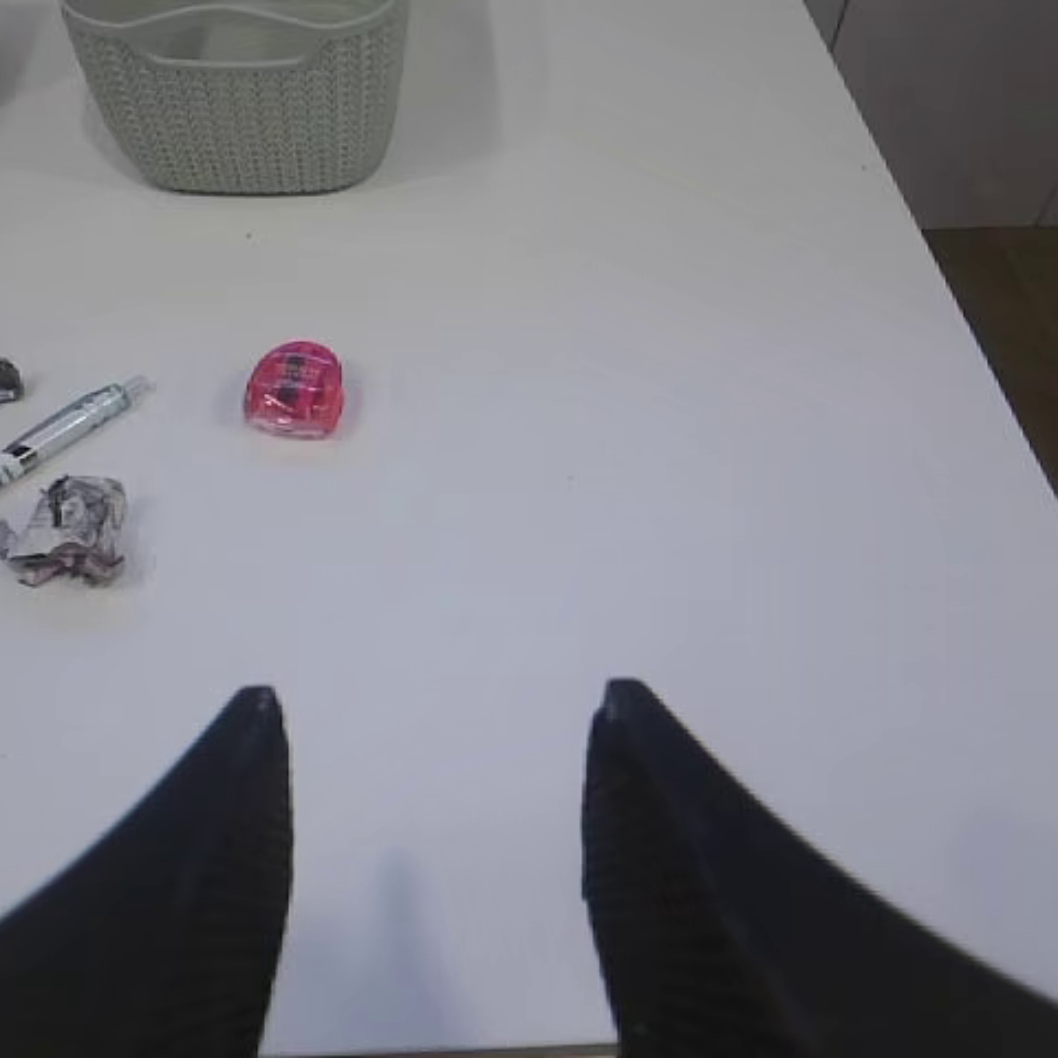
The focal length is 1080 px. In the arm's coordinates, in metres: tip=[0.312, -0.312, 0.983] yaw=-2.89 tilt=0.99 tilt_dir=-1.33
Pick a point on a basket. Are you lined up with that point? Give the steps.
Basket: pixel (254, 98)
Going straight down, the gripper lands at: (410, 996)
Error right in the picture: about -0.067 m
Error up in the picture: about 0.355 m
Picture right, in the arm's axes = (cos(yaw), sin(yaw)) = (cos(-2.89), sin(-2.89)) = (-0.969, -0.249)
Picture up, in the arm's axes = (-sin(yaw), cos(yaw)) = (0.249, -0.969)
Move = error right * picture right + error up * picture up = -0.067 * (-0.969, -0.249) + 0.355 * (0.249, -0.969) = (0.153, -0.327) m
Goal = tip + move = (0.312, -0.312) + (0.153, -0.327) = (0.465, -0.639) m
Distance to move = sqrt(0.153^2 + (-0.327)^2) = 0.361 m
Lined up (within 0.02 m)? 0.361 >= 0.02, so no
